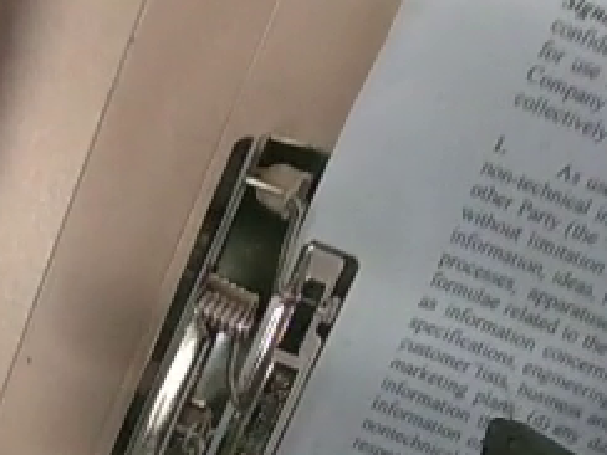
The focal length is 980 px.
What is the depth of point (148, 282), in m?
0.182
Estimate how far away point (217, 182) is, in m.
0.175
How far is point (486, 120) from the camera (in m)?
0.169
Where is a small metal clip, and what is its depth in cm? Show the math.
Position in the image: (262, 292)
Endpoints: (149, 363), (287, 418)
Size in pixels = √((287 - 149)² + (418 - 363)²) = 149 px
Real size ≈ 2.8 cm
Depth = focal length × real size / size in pixels = 980 × 2.8 / 149 = 18.4 cm
